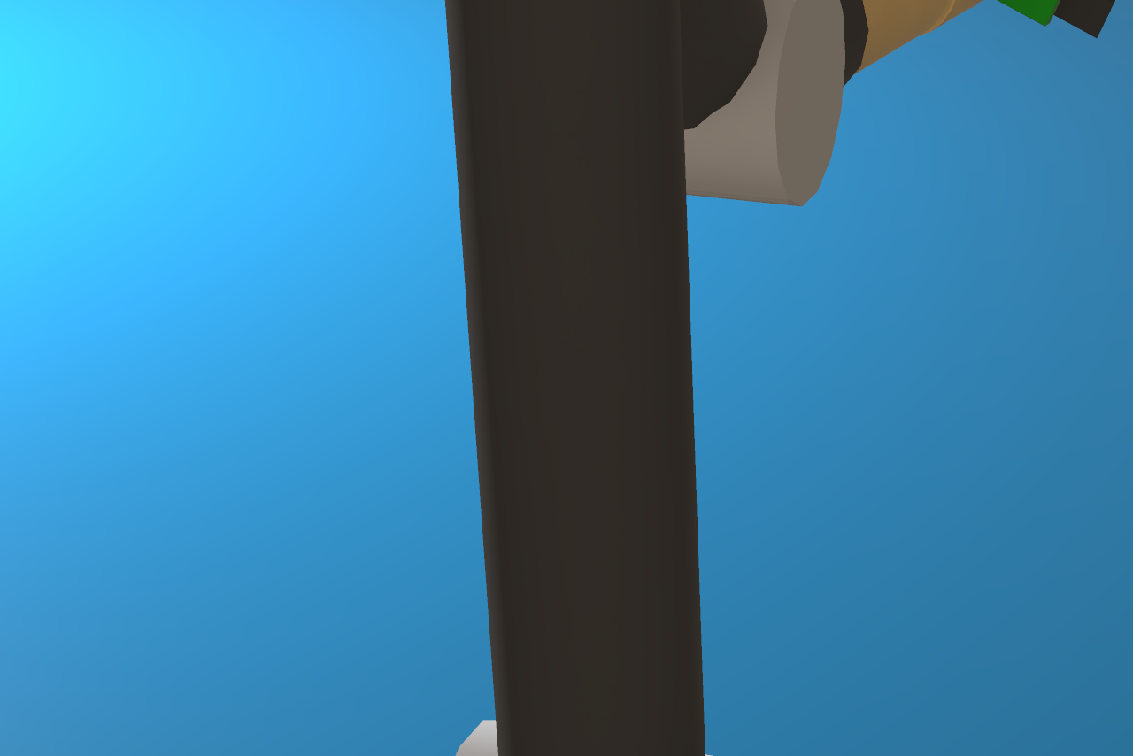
distance camera to the spot at <446, 82>: 76.0 in
distance the spot at <446, 82> to the spot at <509, 171>: 51.6 in
the spot at <815, 179> depth estimate: 33.1 in
camera-nearest of the spot at <319, 6> and the spot at <795, 98>: the spot at <795, 98>
the spot at <358, 723> distance from viewpoint: 42.1 in
distance from camera to the spot at <251, 303>: 59.7 in
lens-to-spot at <509, 171> distance: 24.8 in
true distance the spot at <795, 98> to the spot at <251, 303>: 29.1 in
